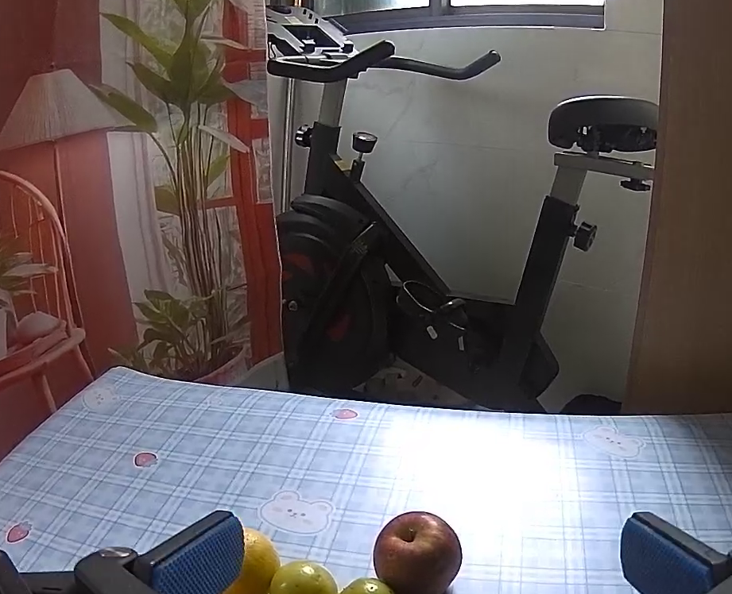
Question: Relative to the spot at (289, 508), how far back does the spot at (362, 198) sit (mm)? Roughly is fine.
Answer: The spot at (362, 198) sits 858mm further back.

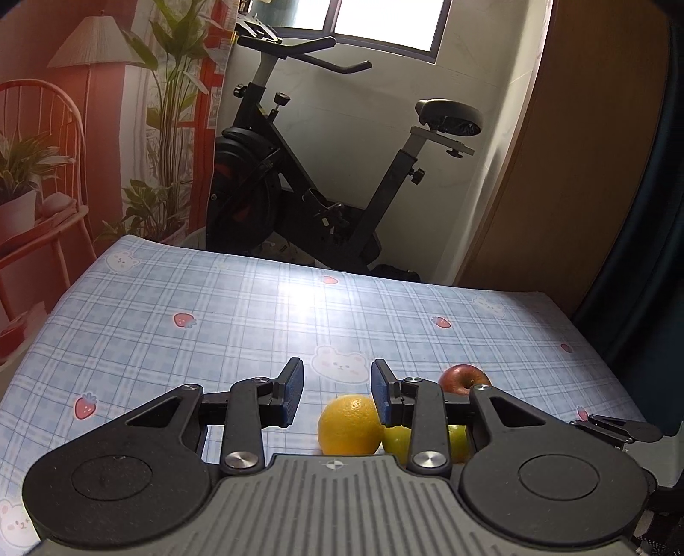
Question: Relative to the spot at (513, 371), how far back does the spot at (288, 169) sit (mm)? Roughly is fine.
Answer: The spot at (288, 169) sits 683mm further back.

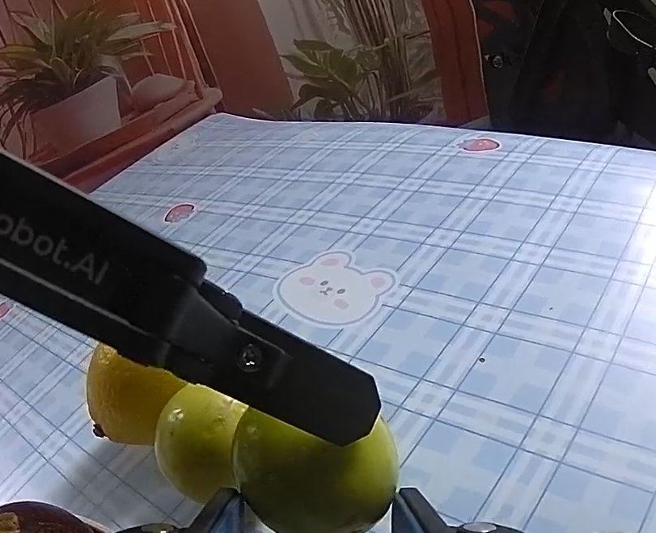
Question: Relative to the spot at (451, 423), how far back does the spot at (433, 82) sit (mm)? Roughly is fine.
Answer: The spot at (433, 82) sits 882mm further back.

